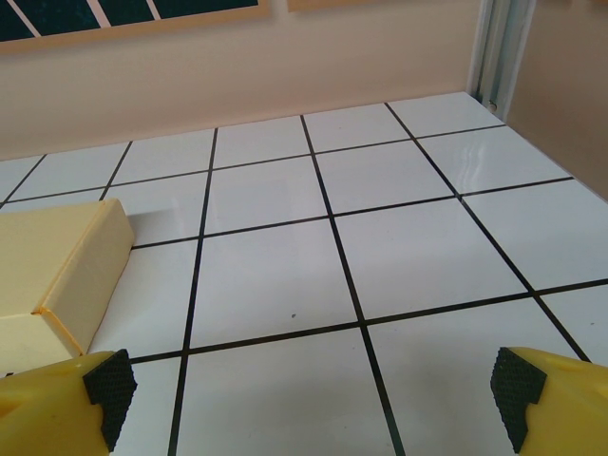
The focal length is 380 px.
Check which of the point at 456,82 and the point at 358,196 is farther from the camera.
point at 456,82

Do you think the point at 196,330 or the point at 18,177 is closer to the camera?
point at 196,330

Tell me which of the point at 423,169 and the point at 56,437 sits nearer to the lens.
point at 56,437

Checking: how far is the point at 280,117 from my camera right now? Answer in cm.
47.5

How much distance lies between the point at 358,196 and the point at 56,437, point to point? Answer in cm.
26.0

